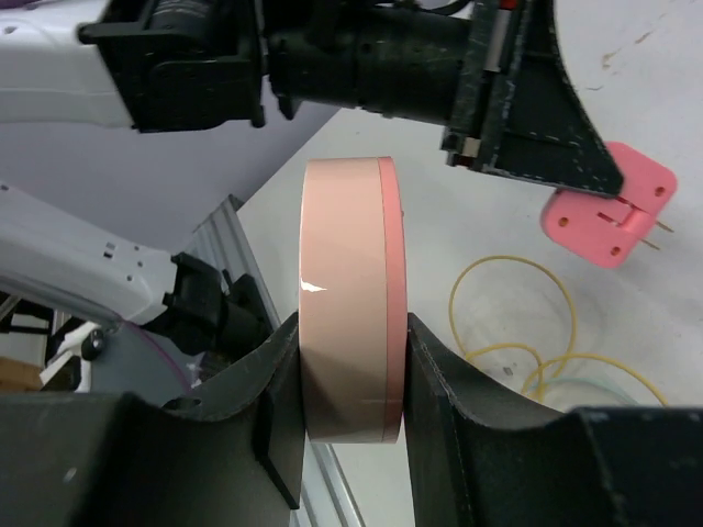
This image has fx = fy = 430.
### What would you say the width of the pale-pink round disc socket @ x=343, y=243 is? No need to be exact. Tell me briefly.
Maybe 3 cm.

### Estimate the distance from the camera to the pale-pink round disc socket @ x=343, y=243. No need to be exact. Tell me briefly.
Maybe 11 cm.

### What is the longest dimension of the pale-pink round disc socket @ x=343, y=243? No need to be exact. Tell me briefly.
close to 8 cm

